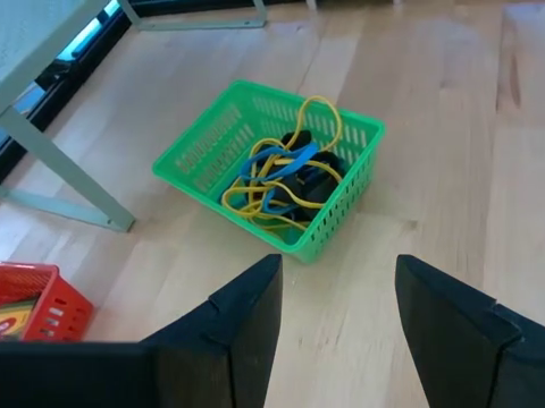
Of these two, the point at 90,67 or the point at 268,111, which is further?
the point at 90,67

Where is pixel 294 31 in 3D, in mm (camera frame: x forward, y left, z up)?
(457, -28, 215)

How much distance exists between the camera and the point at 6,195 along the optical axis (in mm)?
452

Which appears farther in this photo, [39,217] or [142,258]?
[39,217]

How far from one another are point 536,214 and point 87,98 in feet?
1.767

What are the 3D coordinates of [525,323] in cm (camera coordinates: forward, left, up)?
(6.2, -4.6, -2.2)

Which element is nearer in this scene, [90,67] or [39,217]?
[39,217]

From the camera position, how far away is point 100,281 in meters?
0.336

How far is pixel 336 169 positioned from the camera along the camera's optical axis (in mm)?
280

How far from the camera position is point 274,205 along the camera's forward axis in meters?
0.286

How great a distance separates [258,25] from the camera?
485 mm

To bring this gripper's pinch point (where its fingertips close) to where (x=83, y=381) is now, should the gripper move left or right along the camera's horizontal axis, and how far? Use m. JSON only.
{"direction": "left", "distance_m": 0.038}

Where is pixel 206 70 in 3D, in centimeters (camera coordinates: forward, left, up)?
(47.0, 8.2, 16.7)

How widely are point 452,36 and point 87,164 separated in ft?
1.382

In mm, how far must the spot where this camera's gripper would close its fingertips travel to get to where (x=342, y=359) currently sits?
151

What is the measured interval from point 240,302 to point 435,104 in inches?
12.30

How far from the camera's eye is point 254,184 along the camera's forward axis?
0.976ft

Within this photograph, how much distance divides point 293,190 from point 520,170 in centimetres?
17.2

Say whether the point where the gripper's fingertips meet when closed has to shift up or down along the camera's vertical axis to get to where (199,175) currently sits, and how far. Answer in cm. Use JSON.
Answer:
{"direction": "up", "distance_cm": 4.5}

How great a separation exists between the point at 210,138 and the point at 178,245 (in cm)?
9.8

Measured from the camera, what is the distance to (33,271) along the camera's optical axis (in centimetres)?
28.8

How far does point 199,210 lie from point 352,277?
0.157 m

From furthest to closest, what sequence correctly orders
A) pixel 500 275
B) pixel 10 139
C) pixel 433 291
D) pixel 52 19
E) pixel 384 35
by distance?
pixel 10 139 > pixel 384 35 > pixel 52 19 > pixel 500 275 > pixel 433 291

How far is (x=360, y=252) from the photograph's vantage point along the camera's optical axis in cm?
26.9

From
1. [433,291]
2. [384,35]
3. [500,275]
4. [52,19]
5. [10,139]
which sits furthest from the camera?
[10,139]

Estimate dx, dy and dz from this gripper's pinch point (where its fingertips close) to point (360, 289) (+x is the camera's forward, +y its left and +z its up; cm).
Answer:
(14.6, -4.2, -4.0)

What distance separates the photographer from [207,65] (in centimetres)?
47.5
